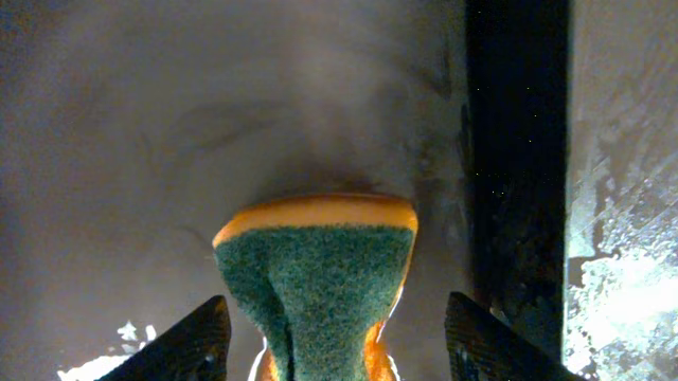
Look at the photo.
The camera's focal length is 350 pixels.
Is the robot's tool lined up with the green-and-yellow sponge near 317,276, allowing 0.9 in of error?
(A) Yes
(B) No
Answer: A
